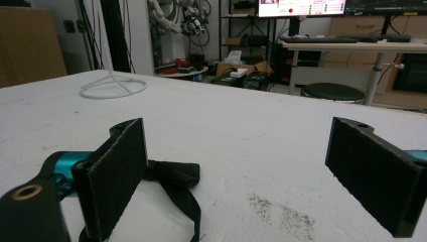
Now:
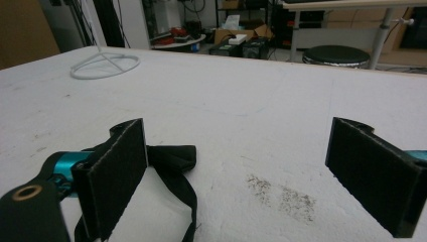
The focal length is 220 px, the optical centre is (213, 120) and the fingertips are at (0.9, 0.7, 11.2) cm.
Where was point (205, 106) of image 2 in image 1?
[209, 129]
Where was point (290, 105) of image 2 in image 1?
[290, 132]
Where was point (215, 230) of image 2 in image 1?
out of view
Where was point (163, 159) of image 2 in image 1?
[168, 173]
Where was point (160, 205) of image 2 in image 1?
[163, 218]
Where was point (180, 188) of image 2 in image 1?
[184, 202]
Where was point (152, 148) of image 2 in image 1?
[158, 163]
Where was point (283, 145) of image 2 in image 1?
[283, 168]
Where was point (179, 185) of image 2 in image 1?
[183, 198]
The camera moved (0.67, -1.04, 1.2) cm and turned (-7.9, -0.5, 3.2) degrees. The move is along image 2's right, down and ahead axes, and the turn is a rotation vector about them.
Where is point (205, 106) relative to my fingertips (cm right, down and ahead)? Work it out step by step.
In image 1: (209, 129)
Lens distortion: small
With the camera's turn undone = (209, 129) rotated by (7.9, 0.5, -3.2) degrees = (211, 99)
Parallax in y = 99 - 106 = -7 px, too small to triangulate
Depth ≈ 28.4 cm
Right of the camera = (x - centre x) * depth / focal length = (205 - 213) * 28.4 / 220 = -1.0 cm
Down from the camera = (y - centre y) * depth / focal length = (106 - 120) * 28.4 / 220 = -1.8 cm
From the fingertips = (right, down, depth) - fingertips = (-1.0, -1.8, 28.4) - (0.9, 0.7, 11.2) = (-1.9, -2.5, 17.2) cm
Is that point where the fingertips would close? no
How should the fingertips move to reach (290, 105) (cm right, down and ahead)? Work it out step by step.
In image 1: (290, 132)
Lens distortion: small
With the camera's turn undone = (290, 132) rotated by (7.9, 0.5, -3.2) degrees = (292, 97)
Parallax in y = 97 - 105 = -8 px, too small to triangulate
Depth ≈ 27.0 cm
Right of the camera = (x - centre x) * depth / focal length = (290 - 213) * 27.0 / 220 = 9.4 cm
Down from the camera = (y - centre y) * depth / focal length = (105 - 120) * 27.0 / 220 = -1.8 cm
From the fingertips = (right, down, depth) - fingertips = (9.4, -1.8, 27.0) - (0.9, 0.7, 11.2) = (8.5, -2.5, 15.8) cm
Is that point where the fingertips would close? no
